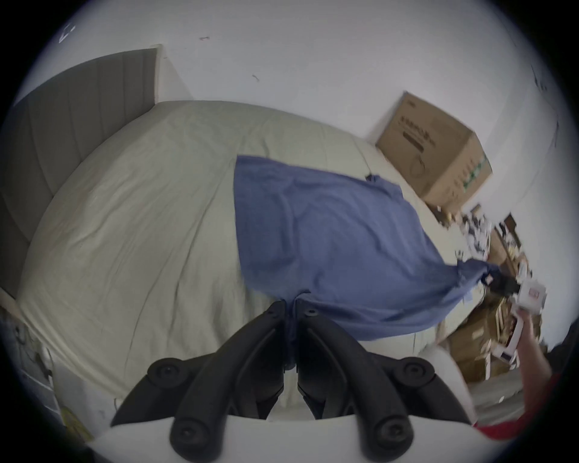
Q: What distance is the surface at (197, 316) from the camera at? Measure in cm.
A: 18.7cm.
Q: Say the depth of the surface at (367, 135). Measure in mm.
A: 1040mm.
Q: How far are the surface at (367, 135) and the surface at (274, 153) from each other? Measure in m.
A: 0.949m.
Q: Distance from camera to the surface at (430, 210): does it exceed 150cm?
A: No.
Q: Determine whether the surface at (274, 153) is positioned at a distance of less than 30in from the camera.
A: Yes.
